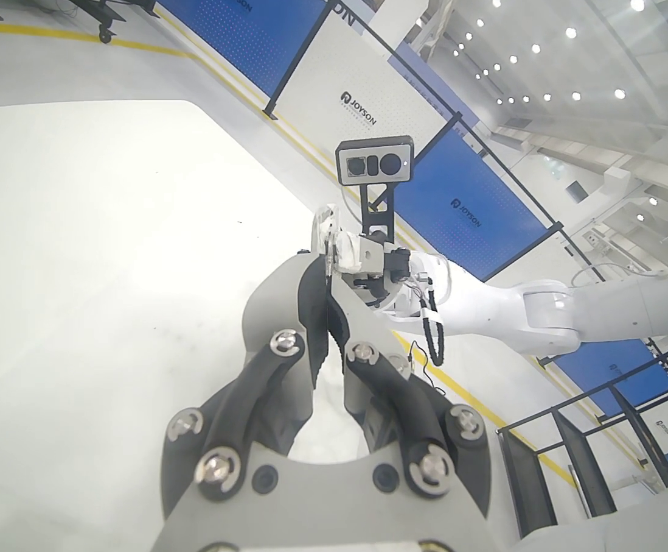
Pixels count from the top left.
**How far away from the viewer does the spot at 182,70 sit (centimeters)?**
236.4

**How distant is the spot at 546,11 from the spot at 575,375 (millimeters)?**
5213

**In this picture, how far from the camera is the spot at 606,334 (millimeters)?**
380

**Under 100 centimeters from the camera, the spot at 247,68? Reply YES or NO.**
NO

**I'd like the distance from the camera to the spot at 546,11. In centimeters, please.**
394.1

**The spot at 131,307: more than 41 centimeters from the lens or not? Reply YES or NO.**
NO

